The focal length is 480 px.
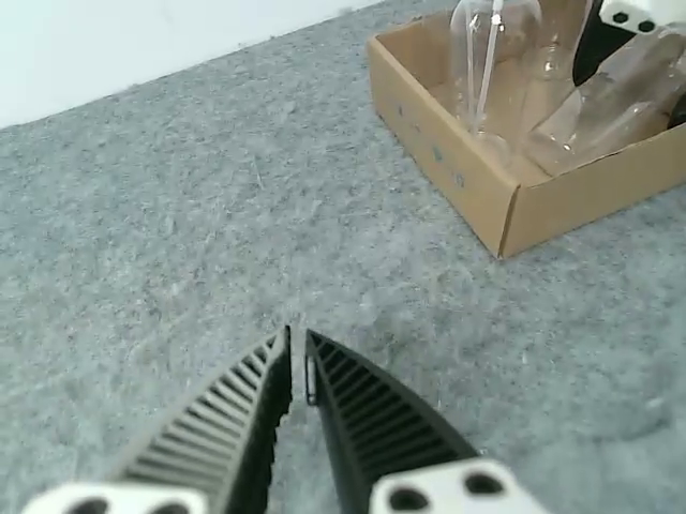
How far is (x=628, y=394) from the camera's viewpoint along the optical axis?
0.612 feet

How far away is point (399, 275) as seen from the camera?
238 mm

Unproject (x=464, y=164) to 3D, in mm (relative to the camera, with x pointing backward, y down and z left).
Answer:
(-238, -48, -61)

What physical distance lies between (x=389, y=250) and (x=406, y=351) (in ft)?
0.193

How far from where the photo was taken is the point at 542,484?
0.565ft

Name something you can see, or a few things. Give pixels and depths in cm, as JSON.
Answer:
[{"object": "box wall", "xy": [450, 161], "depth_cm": 25.3}]

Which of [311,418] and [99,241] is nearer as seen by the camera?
[311,418]

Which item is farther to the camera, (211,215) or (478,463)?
(211,215)

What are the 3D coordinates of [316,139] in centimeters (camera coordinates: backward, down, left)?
(-32.2, -8.1, 1.6)

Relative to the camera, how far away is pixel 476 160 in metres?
0.227

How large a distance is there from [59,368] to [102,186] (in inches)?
5.27

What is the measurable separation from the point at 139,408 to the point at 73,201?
169mm

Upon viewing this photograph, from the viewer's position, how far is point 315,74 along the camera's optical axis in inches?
14.86

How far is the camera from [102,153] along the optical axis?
1.138ft

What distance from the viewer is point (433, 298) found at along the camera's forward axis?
22.7 centimetres

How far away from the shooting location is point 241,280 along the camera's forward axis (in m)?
0.255

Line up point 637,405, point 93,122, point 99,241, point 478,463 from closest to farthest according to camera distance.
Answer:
1. point 478,463
2. point 637,405
3. point 99,241
4. point 93,122

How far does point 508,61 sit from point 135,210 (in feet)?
0.898
